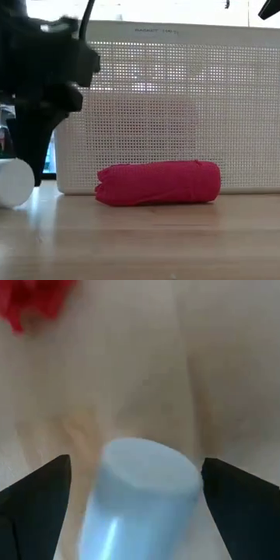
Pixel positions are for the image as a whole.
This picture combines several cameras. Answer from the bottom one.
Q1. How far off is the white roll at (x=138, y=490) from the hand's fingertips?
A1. About 0.7 in straight-line.

